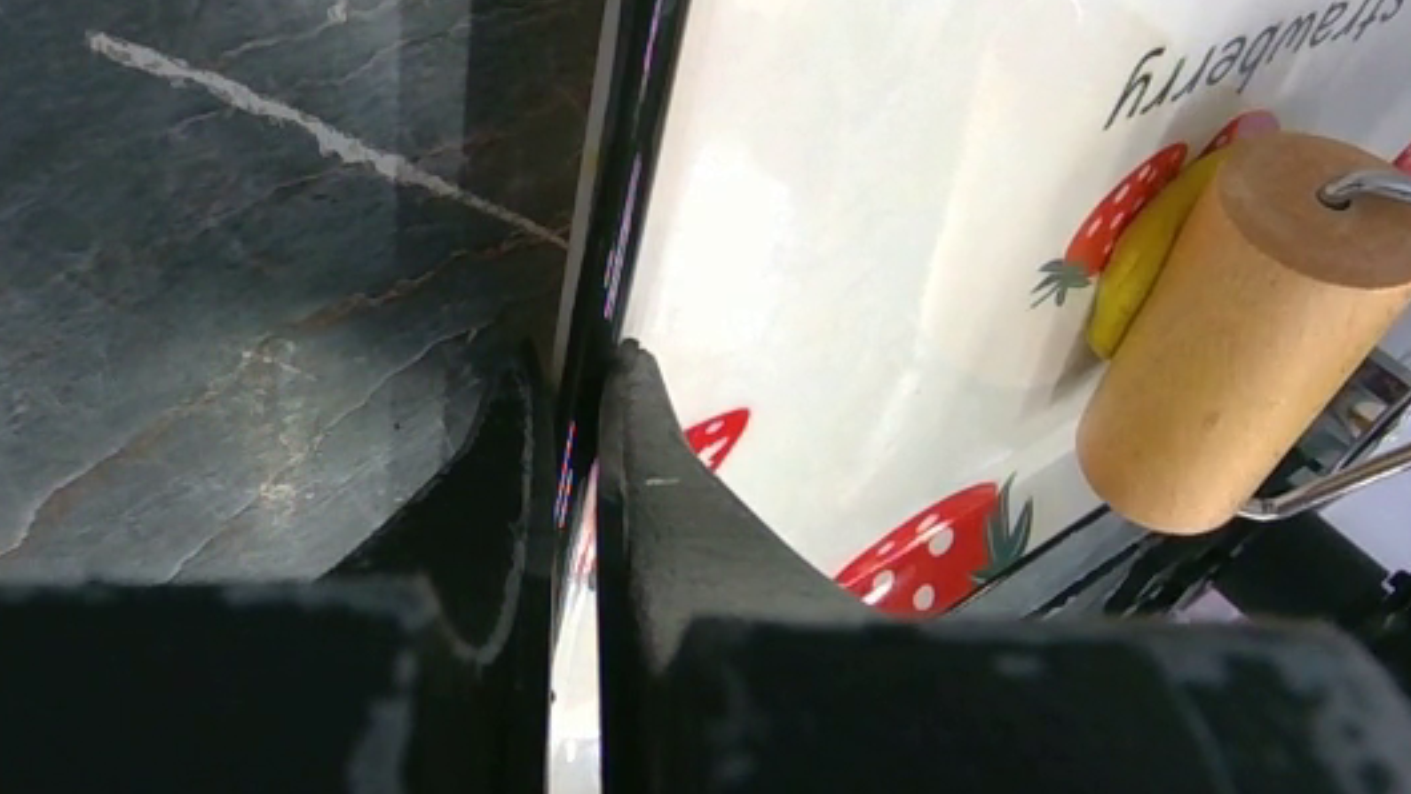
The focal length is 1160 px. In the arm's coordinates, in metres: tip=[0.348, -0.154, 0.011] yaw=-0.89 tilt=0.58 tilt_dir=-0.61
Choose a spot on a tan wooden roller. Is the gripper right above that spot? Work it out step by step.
Tan wooden roller: at (1247, 334)
Spot straight below the gripper: (558, 344)
Error right in the image ≈ 0.137 m
Error up in the image ≈ -0.050 m
Image right, in the arm's axes = (cos(yaw), sin(yaw)) = (cos(-0.89), sin(-0.89)) = (0.629, -0.777)
Image up, in the arm's axes = (-sin(yaw), cos(yaw)) = (0.777, 0.629)
Move = error right × image right + error up × image up = 0.137 × (0.629, -0.777) + (-0.050) × (0.777, 0.629) = (0.047, -0.138) m
New position = tip + move = (0.348, -0.154) + (0.047, -0.138) = (0.395, -0.292) m
Distance to move = √(0.047² + (-0.138)²) = 0.146 m
Lined up (within 0.02 m)? 0.146 ≥ 0.02, so no
